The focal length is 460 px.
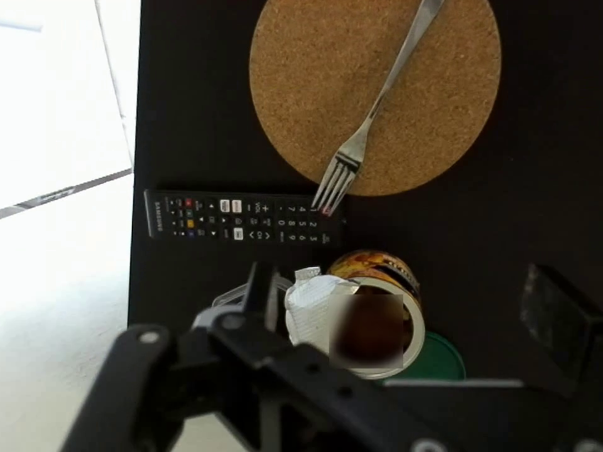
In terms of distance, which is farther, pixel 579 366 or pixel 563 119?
pixel 563 119

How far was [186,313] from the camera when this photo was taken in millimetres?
437

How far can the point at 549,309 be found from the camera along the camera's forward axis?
141 millimetres

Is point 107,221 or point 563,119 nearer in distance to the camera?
point 563,119

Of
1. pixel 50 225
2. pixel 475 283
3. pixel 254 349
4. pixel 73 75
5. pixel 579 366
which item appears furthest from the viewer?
pixel 73 75

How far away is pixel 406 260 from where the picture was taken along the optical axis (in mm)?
381

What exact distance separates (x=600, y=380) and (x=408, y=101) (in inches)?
11.02

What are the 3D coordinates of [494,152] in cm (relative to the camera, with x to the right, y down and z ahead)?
(14.4, -5.5, 34.2)

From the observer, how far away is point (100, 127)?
96.3cm

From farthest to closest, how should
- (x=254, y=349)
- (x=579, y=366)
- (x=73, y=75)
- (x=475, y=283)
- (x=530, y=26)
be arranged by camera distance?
1. (x=73, y=75)
2. (x=475, y=283)
3. (x=530, y=26)
4. (x=579, y=366)
5. (x=254, y=349)

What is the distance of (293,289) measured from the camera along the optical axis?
0.349 metres

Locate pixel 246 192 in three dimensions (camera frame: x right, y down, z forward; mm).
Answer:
(-46, -28, 389)

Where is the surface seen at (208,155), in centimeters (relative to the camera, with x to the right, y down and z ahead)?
(-7.7, -5.9, 38.6)

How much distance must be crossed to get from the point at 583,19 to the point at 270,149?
237 mm

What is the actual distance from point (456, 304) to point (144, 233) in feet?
0.920

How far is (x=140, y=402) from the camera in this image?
0.286ft

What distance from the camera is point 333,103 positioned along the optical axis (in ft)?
1.143

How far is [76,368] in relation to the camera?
0.485m

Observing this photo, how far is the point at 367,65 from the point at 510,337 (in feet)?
0.825

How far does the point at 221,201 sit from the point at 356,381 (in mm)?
300

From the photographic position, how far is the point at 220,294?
42.2cm

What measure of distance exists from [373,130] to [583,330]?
24.7 centimetres

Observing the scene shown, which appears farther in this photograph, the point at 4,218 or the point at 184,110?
the point at 4,218
